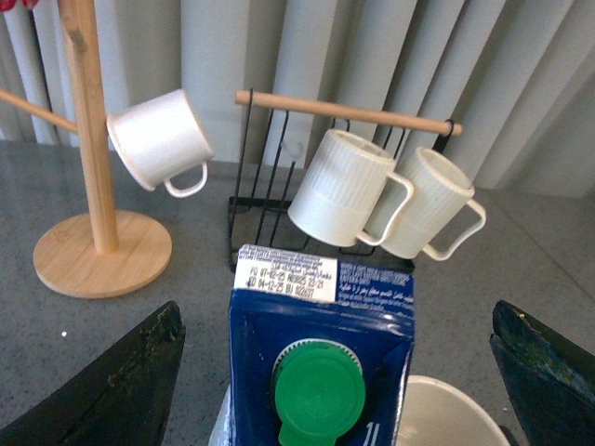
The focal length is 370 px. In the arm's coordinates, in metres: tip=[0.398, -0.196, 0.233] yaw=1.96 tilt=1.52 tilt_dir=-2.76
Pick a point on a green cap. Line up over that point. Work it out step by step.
Green cap: at (318, 391)
Going straight down, the gripper lands at: (304, 369)
Gap right in the image ≈ 0.005 m
Gap up in the image ≈ -0.003 m
Image right, in the arm's axes = (cos(yaw), sin(yaw)) = (cos(1.96), sin(1.96)) = (-0.379, 0.925)
Image up, in the arm's axes = (-sin(yaw), cos(yaw)) = (-0.925, -0.379)
Move = gap right * image right + gap up * image up = 0.005 * (-0.379, 0.925) + (-0.003) * (-0.925, -0.379) = (0.001, 0.006) m
New position = tip + move = (0.398, -0.196) + (0.001, 0.006) = (0.399, -0.190) m
Length of the move = sqrt(0.001^2 + 0.006^2) = 0.006 m
Already lined up (within 0.02 m)? 0.006 < 0.02, so yes
